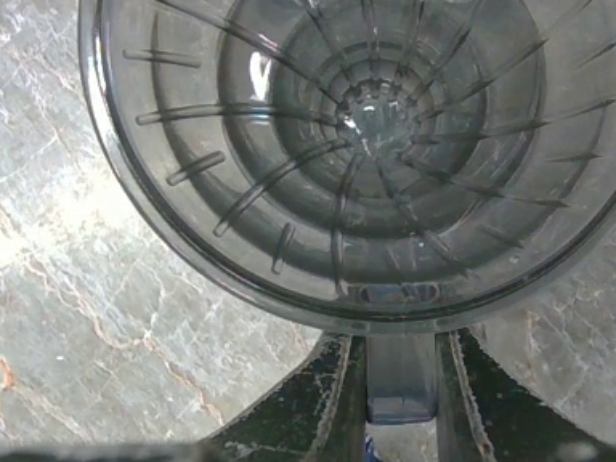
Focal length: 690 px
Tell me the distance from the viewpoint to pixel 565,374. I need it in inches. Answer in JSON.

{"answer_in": 11}

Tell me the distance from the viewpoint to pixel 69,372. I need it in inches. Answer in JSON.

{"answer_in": 12}

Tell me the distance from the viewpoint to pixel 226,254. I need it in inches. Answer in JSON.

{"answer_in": 5}

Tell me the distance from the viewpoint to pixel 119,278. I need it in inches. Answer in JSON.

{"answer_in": 12}

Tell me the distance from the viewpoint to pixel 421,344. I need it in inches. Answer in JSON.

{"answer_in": 5}

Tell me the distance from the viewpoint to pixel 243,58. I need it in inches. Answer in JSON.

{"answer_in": 6}

